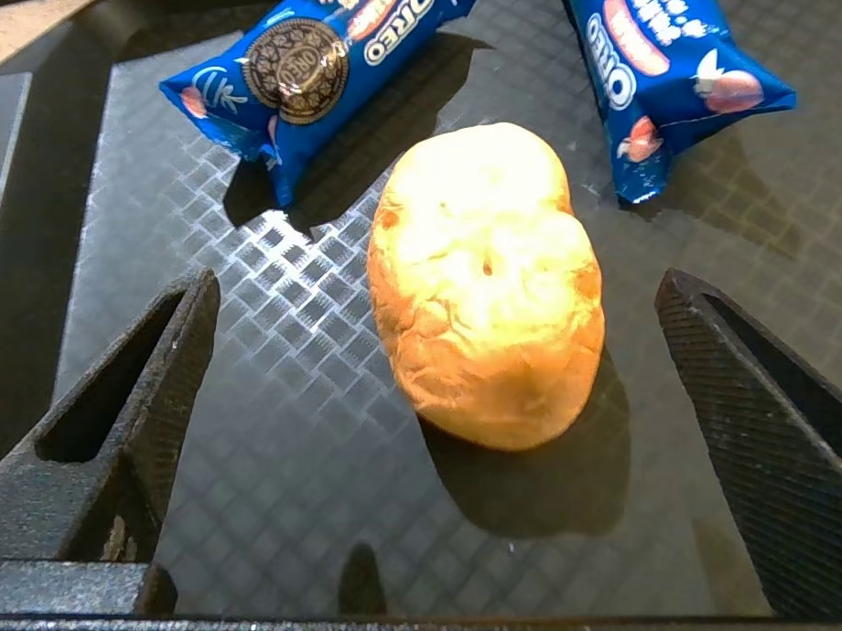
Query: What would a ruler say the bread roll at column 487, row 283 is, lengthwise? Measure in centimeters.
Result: That's around 8.6 cm.
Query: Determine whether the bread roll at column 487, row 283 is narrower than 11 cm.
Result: Yes.
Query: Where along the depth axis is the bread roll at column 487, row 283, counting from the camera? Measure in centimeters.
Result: 14.0 cm from the camera.
